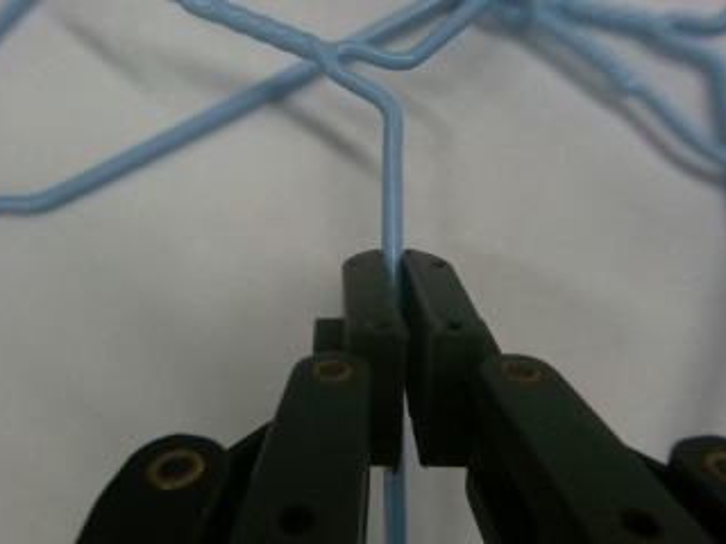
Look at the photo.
The distance from the camera to the spot at column 169, row 381 is 124 millimetres.
The scene depth at the spot at column 622, row 400 is 123 millimetres.
The picture puts the spot at column 180, row 241 at a depth of 129 millimetres.
Along the camera's viewing axis, the spot at column 400, row 57 is 135 millimetres out.
As the crow flies, the spot at column 400, row 57 to the spot at column 180, row 241 is 78 millimetres.
A straight line from the spot at column 119, row 270 to the spot at column 221, row 395 would be 43 millimetres long.
The spot at column 98, row 293 appears at a camera distance of 127 millimetres.
